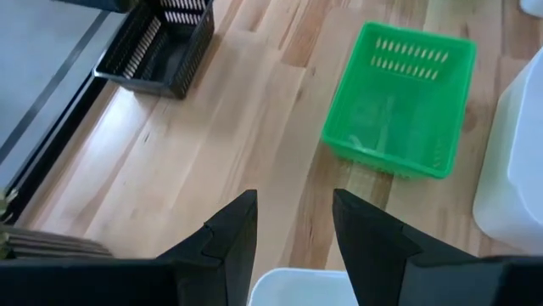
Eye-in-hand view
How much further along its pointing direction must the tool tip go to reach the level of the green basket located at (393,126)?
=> roughly 8.3 inches
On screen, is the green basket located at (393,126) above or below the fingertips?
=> above
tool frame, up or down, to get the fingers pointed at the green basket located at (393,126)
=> down
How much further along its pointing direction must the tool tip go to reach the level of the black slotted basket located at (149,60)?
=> roughly 12.9 inches
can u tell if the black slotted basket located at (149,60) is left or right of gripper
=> left
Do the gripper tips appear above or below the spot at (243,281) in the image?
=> above
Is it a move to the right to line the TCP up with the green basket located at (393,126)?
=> yes
